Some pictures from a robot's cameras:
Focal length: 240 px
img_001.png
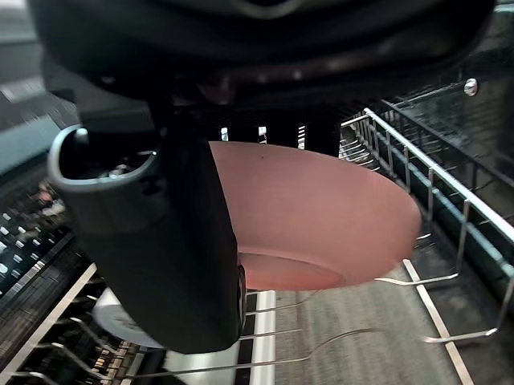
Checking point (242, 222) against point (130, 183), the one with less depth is point (130, 183).
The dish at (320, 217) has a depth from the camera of 0.10 m.
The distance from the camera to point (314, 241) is 0.10 m.
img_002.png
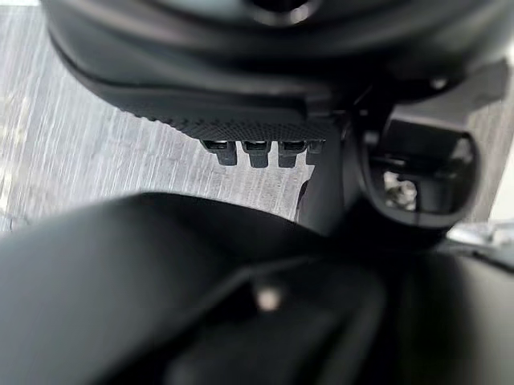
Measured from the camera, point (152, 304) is 0.06 m away.
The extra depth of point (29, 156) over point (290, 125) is 0.70 m.
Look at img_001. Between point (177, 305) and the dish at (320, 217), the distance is 0.06 m.
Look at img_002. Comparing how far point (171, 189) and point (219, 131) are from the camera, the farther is point (171, 189).
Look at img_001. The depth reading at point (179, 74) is 0.05 m.
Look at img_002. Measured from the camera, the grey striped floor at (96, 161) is 0.71 m away.
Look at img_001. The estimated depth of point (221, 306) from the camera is 0.07 m.
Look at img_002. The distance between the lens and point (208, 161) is 0.65 m.
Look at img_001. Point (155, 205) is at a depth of 0.05 m.
